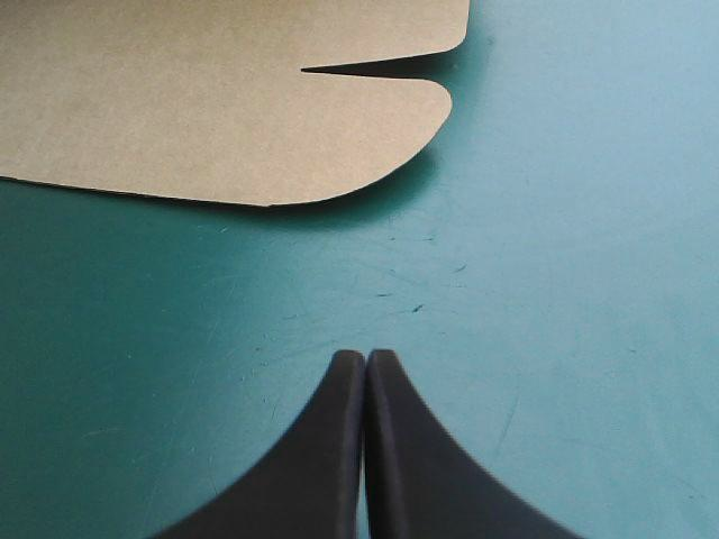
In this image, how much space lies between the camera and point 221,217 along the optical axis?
11.64 inches

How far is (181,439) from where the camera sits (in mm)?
236

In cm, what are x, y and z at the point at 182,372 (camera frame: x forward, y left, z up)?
(25.1, 7.9, -5.8)

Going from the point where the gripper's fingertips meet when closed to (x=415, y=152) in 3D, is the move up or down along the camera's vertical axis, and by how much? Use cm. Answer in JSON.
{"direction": "up", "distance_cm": 8.4}

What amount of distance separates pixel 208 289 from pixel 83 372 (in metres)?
0.064

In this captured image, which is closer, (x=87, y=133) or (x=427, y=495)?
(x=427, y=495)

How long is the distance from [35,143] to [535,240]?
282 millimetres

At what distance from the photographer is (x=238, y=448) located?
23.5 cm

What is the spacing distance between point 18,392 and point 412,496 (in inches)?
9.31

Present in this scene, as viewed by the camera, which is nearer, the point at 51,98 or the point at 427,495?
the point at 427,495

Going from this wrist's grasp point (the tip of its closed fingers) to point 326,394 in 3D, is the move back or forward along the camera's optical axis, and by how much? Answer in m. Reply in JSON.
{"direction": "back", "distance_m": 0.026}

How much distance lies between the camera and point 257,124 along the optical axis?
0.329 m

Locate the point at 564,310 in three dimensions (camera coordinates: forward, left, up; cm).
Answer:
(27.3, -10.1, -3.3)

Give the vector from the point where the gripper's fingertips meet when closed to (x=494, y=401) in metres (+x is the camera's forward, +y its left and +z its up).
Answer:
(0.126, -0.059, -0.038)

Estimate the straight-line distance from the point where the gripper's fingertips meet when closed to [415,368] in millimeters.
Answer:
137

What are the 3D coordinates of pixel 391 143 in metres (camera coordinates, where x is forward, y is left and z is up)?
(0.321, -0.019, 0.058)

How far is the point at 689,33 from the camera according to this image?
15.41 inches

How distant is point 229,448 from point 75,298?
10.6cm

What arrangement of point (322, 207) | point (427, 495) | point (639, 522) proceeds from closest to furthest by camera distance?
1. point (427, 495)
2. point (639, 522)
3. point (322, 207)

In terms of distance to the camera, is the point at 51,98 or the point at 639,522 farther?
the point at 51,98

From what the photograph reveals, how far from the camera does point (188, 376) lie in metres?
0.250

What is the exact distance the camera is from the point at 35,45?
1.173 feet

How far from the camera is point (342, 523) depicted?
61 mm

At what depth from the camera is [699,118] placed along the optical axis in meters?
0.347

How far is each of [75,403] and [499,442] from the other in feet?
0.601

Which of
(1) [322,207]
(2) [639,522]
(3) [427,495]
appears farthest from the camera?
(1) [322,207]

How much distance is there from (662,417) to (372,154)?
19.2 cm
